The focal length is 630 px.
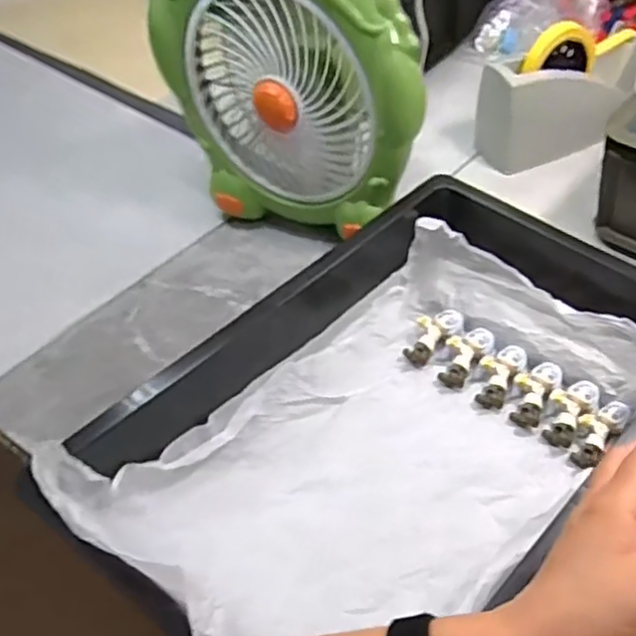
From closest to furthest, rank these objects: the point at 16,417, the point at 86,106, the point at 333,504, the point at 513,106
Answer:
1. the point at 333,504
2. the point at 16,417
3. the point at 513,106
4. the point at 86,106

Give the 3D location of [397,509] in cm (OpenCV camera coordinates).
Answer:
(5.9, 14.6, 46.2)

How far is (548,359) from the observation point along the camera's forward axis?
0.51m

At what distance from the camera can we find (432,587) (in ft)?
1.33

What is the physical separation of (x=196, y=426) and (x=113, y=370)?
0.15 meters

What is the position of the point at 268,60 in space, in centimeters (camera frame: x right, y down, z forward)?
(-3.0, -20.4, 62.3)

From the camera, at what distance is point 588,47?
2.346 ft

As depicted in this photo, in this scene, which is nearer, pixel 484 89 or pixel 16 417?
pixel 16 417

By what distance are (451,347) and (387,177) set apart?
0.17m

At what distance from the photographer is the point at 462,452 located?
485 mm

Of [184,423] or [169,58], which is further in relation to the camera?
[169,58]

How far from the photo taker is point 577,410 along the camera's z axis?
0.47 metres

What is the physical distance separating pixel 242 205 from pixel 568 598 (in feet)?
1.79

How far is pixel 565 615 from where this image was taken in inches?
8.75

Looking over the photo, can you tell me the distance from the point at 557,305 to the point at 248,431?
0.893 ft

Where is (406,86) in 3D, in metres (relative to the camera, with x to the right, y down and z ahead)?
(0.079, -0.178, 0.563)

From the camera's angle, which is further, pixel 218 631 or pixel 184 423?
pixel 184 423

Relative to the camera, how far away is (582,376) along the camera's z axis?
0.49 meters

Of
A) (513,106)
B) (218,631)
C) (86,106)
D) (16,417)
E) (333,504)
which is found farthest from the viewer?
(86,106)

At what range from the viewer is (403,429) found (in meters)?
0.51

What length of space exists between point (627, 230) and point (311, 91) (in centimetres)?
31.8

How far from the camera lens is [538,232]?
56.9cm

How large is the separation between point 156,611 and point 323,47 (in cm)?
44.9
